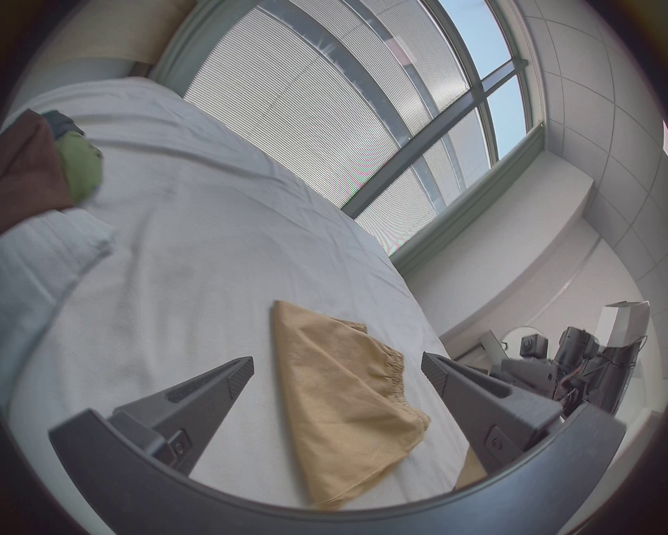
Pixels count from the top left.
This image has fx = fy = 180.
Give me the depth of the spot at pixel (348, 144).
41.6 inches

Give me the depth of the spot at pixel (432, 218).
64.8 inches

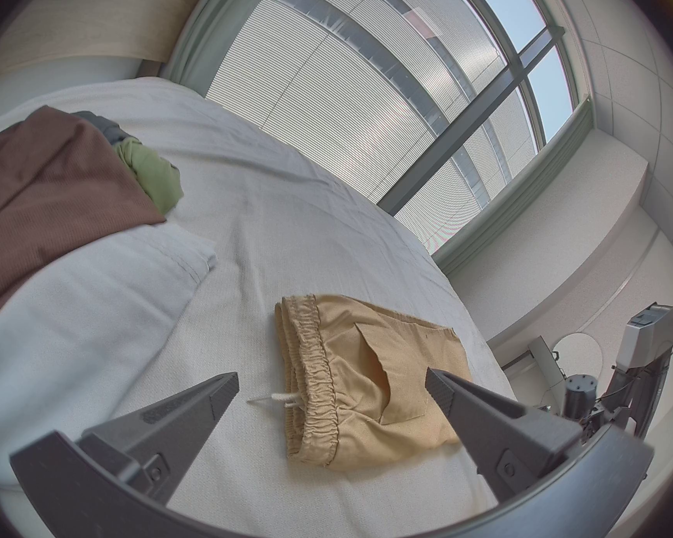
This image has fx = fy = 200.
Give me the depth of the spot at pixel (449, 187).
54.1 inches

Give me the depth of the spot at pixel (365, 433).
5.5 inches

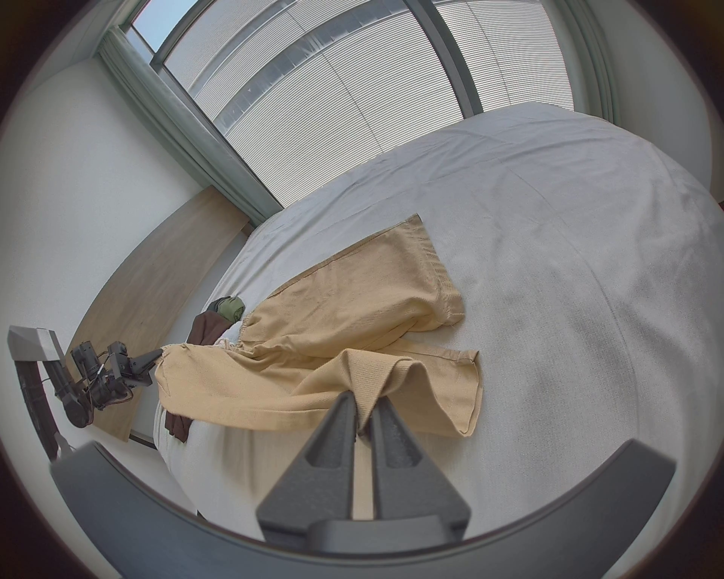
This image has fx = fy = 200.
Give me the depth of the spot at pixel (248, 251).
39.0 inches

Give me the depth of the spot at pixel (350, 309).
10.2 inches

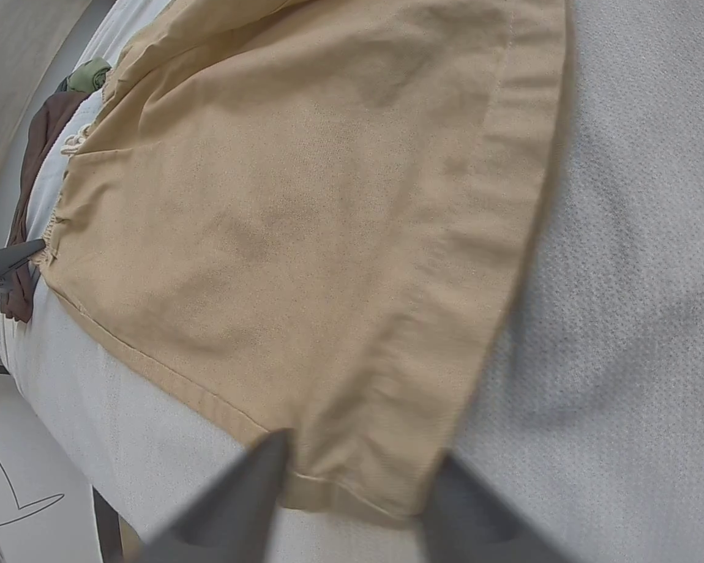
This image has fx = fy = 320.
Give me the depth of the spot at pixel (253, 161).
6.1 inches

Give me the depth of the spot at pixel (385, 239).
4.4 inches

